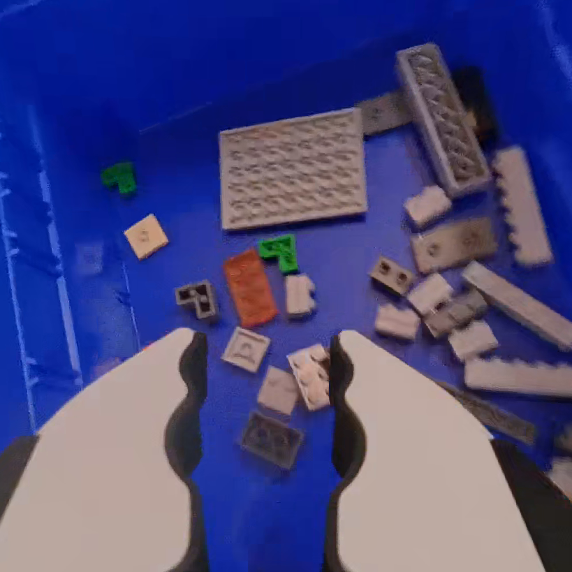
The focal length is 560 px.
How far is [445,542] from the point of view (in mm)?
71

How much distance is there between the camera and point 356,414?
0.315ft

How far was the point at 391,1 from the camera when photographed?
267 millimetres

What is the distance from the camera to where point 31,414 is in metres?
0.17

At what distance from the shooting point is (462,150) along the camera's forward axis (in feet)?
0.81

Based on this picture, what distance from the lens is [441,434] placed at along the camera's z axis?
92 millimetres
